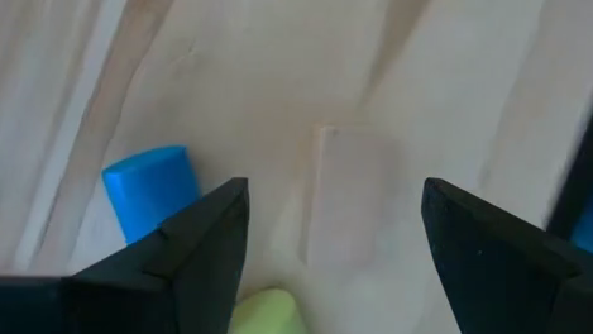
[request] Hauling the blue block at (149, 190) over to the green block at (267, 320), which side of the blue block at (149, 190) is the leading side, left or right? Return JSON.
[reply] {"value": "right"}
[request] After swapping the tan block at (340, 200) with the blue block at (149, 190), is the tan block at (340, 200) on the left or right side of the blue block at (149, 190), as seen by the camera? Return JSON.
[reply] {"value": "left"}
[request] Scanning the photo from top to bottom, which of the blue block at (149, 190) or the green block at (267, 320) would you reach first? Return JSON.
[reply] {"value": "the blue block"}
